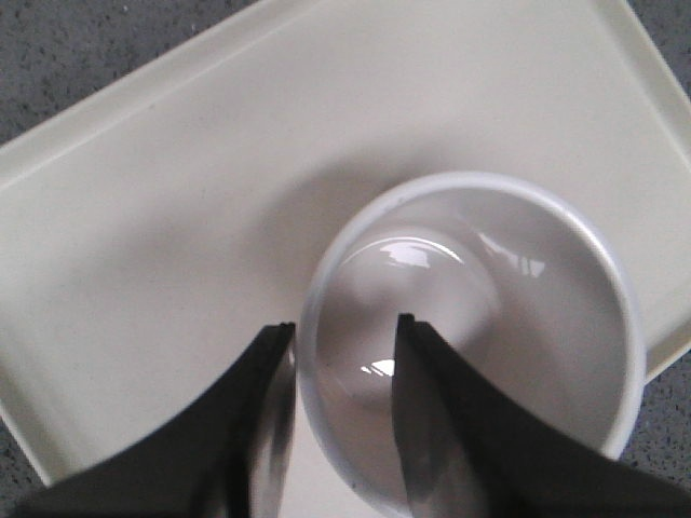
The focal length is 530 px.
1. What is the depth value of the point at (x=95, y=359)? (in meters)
0.209
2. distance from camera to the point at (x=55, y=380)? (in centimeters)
20.7
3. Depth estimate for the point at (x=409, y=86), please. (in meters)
0.233
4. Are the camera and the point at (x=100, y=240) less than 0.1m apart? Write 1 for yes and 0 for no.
0
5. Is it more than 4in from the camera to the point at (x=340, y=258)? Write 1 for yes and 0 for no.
1
